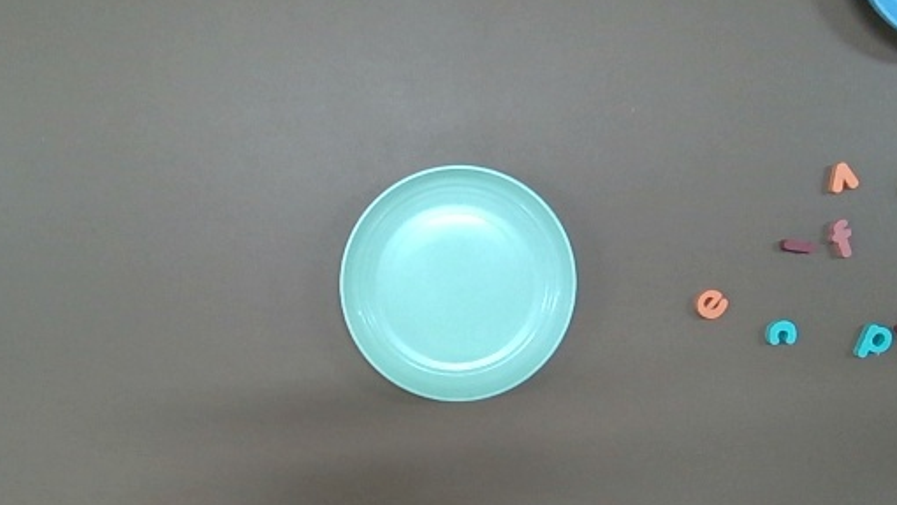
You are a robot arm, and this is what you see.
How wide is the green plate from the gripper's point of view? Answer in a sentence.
I'd put it at 19.7 cm.
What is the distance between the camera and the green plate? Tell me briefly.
Approximately 59.0 cm.
